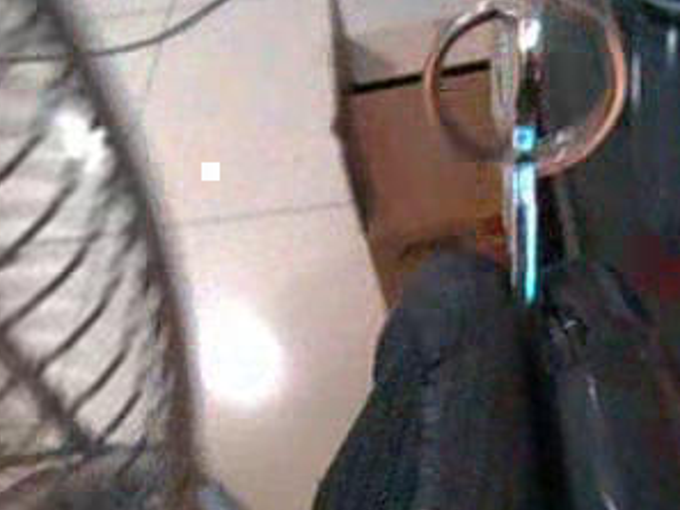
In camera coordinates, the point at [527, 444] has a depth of 0.067m.
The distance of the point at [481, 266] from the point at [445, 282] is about 0.006m.
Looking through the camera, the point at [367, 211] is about 0.847m away.
